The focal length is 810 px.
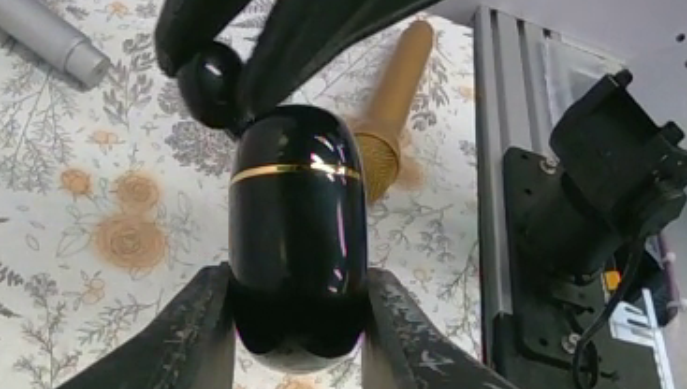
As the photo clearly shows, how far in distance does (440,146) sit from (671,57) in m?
0.211

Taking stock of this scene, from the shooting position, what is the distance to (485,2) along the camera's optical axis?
2.704 ft

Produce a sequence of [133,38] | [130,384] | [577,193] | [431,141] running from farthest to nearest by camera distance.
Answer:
[431,141]
[133,38]
[577,193]
[130,384]

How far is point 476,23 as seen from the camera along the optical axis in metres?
0.809

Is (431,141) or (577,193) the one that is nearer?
(577,193)

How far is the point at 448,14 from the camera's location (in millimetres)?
823

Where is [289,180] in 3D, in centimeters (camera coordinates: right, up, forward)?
(-0.8, 0.2, 12.2)

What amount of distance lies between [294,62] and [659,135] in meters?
0.378

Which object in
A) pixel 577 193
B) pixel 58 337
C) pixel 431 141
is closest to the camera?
pixel 58 337

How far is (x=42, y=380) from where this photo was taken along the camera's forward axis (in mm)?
413

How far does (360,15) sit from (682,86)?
1.181 feet

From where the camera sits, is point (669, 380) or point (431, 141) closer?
point (669, 380)

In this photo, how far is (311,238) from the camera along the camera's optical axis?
12.1 cm

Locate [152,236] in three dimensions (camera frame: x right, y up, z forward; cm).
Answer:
(-11.9, -2.6, 49.7)

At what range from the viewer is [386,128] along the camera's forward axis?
1.894ft

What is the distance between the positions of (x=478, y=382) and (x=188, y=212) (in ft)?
1.452

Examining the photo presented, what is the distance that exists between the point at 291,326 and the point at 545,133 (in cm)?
62.2

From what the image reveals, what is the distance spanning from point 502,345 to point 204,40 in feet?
1.350

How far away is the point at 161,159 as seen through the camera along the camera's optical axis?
54.2 centimetres

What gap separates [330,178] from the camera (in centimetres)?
12.5

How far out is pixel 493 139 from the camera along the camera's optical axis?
67.7 centimetres

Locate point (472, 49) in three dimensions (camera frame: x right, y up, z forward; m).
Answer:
(0.121, 0.137, 0.766)

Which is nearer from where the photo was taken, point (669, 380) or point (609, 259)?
point (669, 380)
